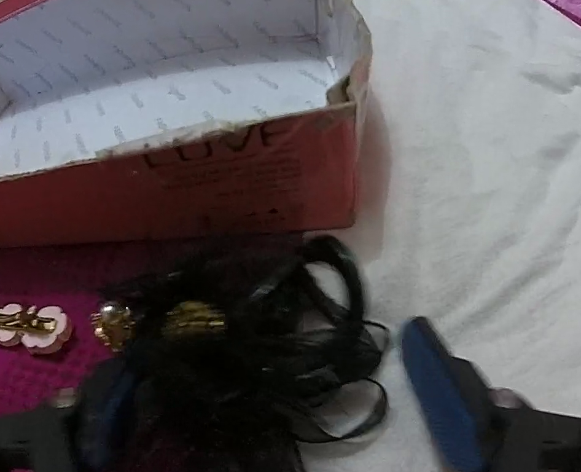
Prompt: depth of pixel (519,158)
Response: 13.7cm

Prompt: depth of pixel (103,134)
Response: 18.1cm

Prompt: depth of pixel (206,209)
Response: 12.0cm

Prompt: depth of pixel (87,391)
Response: 7.2cm

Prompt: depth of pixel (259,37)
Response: 22.2cm

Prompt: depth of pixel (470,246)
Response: 11.6cm

